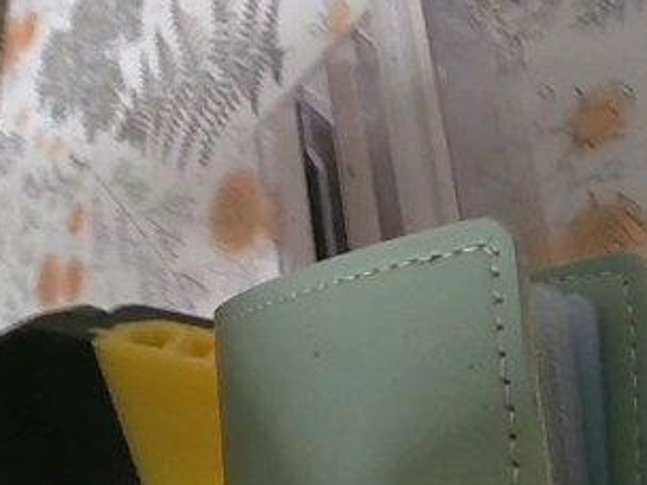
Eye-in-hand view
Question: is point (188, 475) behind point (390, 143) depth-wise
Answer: nope

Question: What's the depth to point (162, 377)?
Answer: 6.6 in

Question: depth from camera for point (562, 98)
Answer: 10.2 in

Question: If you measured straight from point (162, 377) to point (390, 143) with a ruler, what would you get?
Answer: 3.1 in

